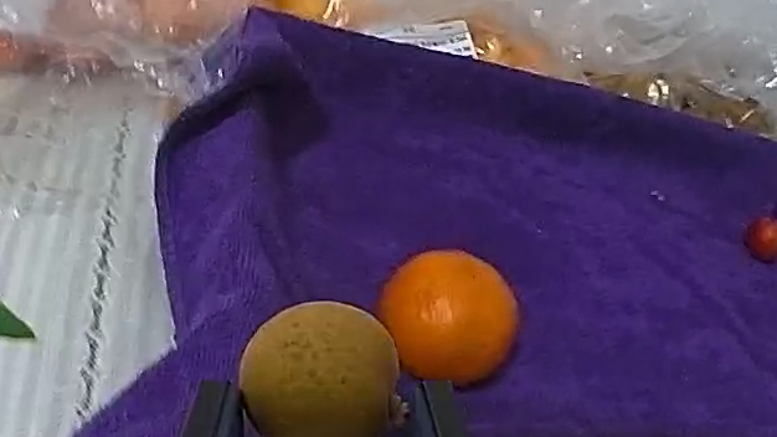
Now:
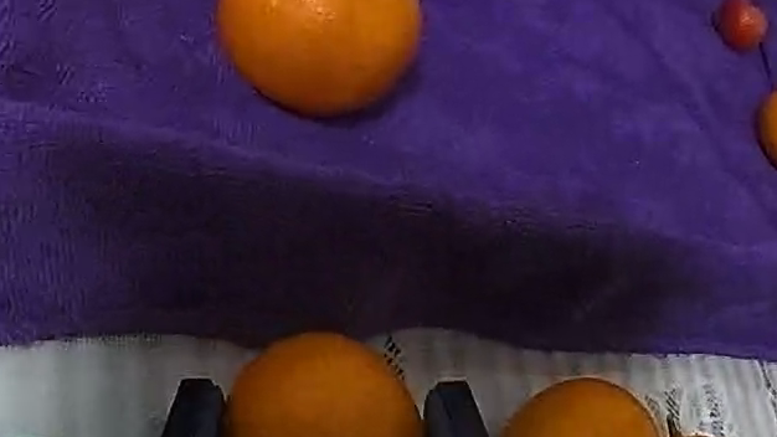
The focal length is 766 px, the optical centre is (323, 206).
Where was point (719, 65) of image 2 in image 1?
[750, 279]
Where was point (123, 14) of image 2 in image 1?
hidden
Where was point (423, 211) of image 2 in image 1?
out of view
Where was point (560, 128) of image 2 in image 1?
[625, 364]
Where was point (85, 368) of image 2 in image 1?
out of view
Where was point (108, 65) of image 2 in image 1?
hidden
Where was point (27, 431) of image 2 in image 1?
out of view
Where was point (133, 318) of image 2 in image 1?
out of view
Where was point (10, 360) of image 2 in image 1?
out of view
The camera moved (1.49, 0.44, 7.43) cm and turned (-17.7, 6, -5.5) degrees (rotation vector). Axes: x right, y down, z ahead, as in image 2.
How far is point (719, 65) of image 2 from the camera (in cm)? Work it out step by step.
Match in image 1: (750, 279)
Lens distortion: too large to triangulate
Depth by eye: about 27.0 cm
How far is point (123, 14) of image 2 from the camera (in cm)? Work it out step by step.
Match in image 1: hidden, so can't triangulate
Depth by eye: about 14.8 cm
